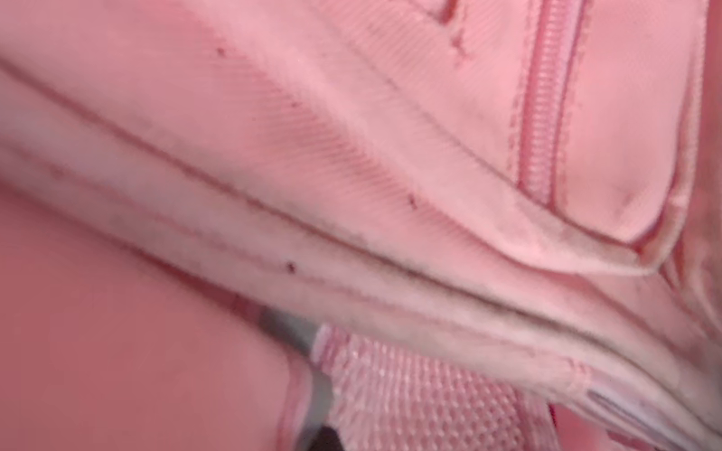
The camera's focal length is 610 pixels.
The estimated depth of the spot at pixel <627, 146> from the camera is 13.9 cm.
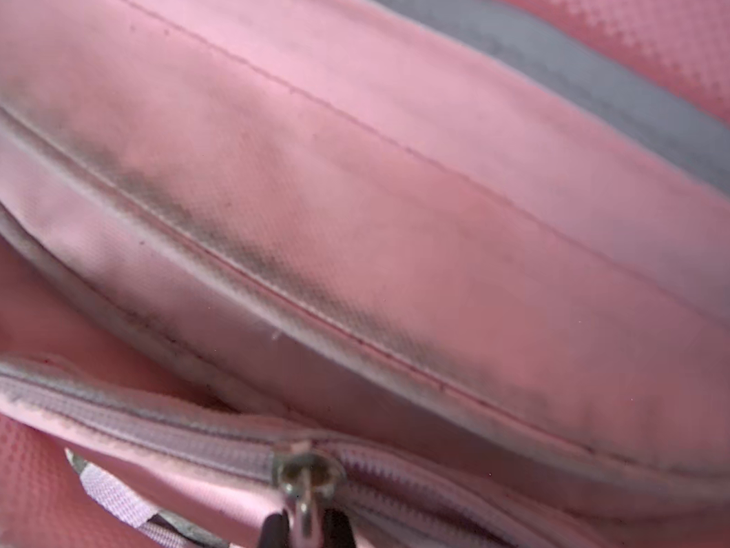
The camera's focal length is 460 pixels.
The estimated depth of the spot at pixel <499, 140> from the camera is 7.3 cm.
